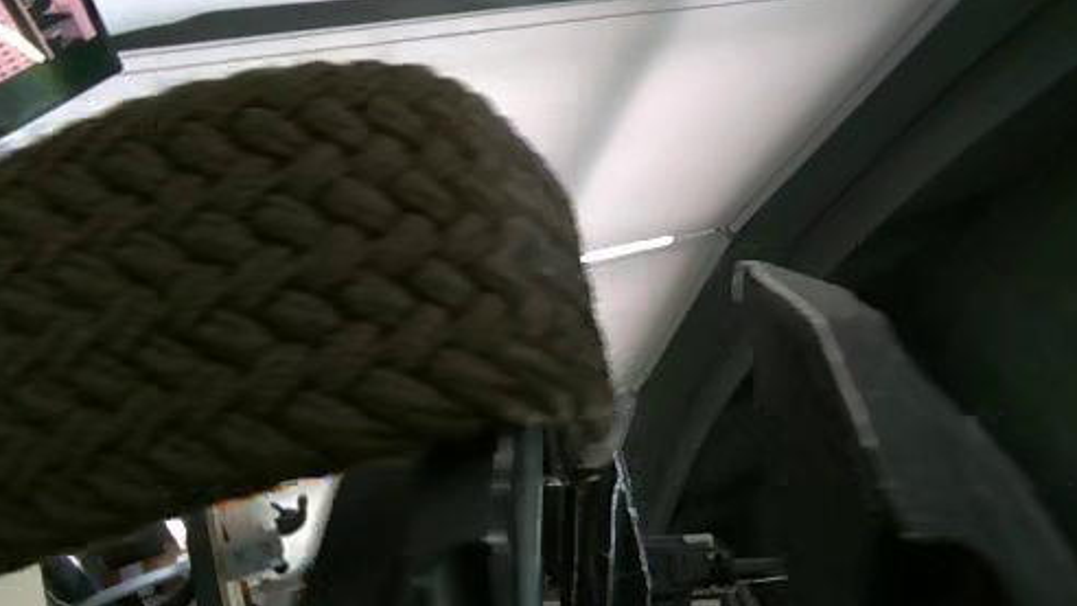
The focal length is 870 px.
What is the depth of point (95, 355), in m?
0.069
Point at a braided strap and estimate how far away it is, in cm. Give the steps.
Pixel: (206, 309)
Endpoints: (153, 95), (247, 494)
Size in pixels = √((247 − 153)² + (494 − 95)²) = 410 px
True size ≈ 3.5 cm
Depth = focal length × true size ÷ size in pixels = 870 × 3.5 ÷ 410 = 7.4 cm
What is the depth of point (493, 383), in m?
0.067
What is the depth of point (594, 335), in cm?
7.4
